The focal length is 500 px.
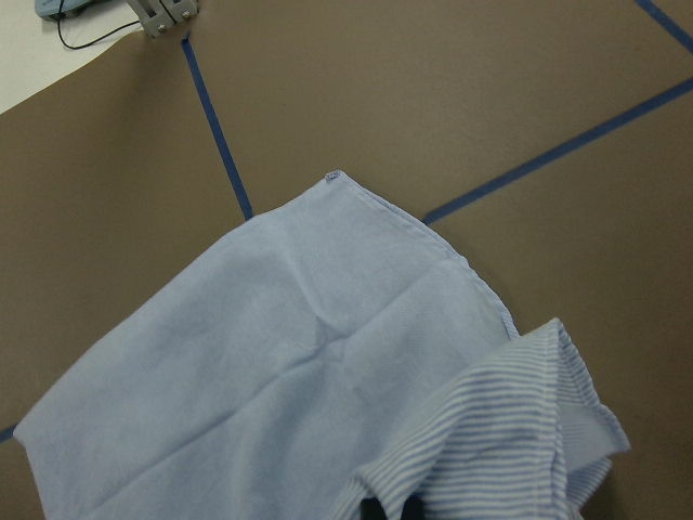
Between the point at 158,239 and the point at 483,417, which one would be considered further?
the point at 158,239

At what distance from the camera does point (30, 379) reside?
0.452m

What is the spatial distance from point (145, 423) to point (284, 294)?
14.8cm

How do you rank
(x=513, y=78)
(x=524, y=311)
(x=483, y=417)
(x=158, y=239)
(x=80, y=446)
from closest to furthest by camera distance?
(x=483, y=417) → (x=524, y=311) → (x=80, y=446) → (x=513, y=78) → (x=158, y=239)

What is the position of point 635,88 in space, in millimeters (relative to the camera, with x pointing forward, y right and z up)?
(406, 234, 138)

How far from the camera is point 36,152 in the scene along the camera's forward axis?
0.576m

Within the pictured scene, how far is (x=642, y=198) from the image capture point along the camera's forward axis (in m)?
0.370

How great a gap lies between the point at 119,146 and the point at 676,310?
0.534m

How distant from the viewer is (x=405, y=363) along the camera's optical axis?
1.188 feet

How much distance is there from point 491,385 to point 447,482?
3.7 cm

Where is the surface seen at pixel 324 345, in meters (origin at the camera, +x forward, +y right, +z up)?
(0.372, -0.018, -0.065)

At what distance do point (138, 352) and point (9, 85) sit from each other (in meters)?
0.673

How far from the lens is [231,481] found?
366 mm

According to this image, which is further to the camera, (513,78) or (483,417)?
(513,78)

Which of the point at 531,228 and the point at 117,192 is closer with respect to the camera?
the point at 531,228

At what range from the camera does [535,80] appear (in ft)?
1.424

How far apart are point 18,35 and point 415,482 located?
1040 mm

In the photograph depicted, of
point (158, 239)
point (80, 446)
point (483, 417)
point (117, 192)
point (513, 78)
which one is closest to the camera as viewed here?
point (483, 417)

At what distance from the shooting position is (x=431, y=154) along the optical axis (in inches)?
17.07

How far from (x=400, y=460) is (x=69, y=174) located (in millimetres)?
521

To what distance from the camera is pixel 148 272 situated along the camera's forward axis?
0.464m

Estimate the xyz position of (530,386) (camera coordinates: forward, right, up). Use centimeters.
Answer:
(18.4, 6.7, -4.7)

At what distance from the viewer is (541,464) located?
0.557 feet
